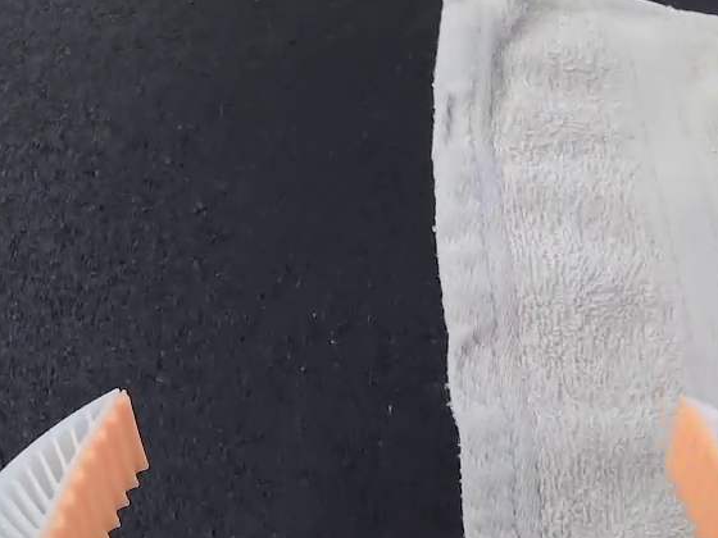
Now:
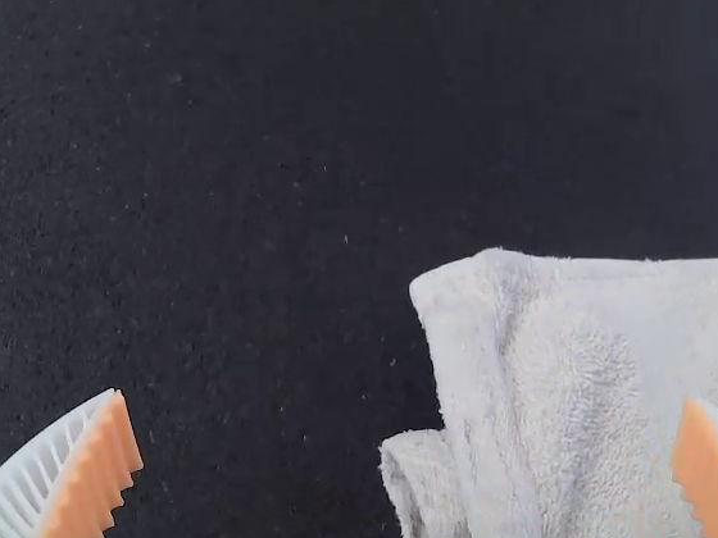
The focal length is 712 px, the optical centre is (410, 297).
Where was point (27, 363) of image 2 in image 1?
hidden
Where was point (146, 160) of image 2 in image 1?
[164, 309]
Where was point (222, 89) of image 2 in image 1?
[250, 217]
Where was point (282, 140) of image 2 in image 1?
[319, 282]
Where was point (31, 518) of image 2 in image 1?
on the gripper
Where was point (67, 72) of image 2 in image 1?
[79, 196]
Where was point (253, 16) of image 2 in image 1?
[288, 118]
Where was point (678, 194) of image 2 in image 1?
out of view
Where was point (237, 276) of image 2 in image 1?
[265, 450]
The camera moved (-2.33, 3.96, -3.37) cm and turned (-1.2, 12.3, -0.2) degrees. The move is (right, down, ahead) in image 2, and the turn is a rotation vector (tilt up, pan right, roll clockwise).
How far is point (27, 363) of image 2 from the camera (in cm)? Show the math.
Match in image 1: hidden, so can't triangulate
Depth by eye ≈ 16.5 cm
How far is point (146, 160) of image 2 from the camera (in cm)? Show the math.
Match in image 1: (164, 309)
Lens distortion: too large to triangulate
Depth by eye ≈ 19.3 cm
